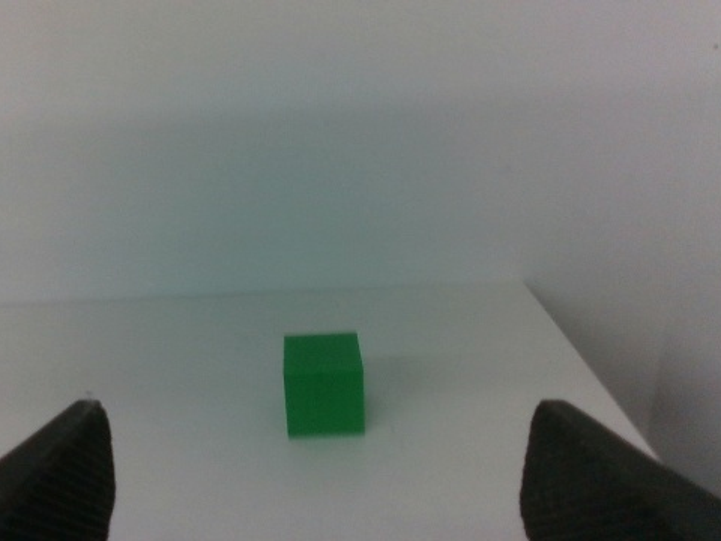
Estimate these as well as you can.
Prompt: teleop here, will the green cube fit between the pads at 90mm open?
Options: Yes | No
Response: Yes

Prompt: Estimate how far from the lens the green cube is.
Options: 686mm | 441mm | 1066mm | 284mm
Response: 441mm

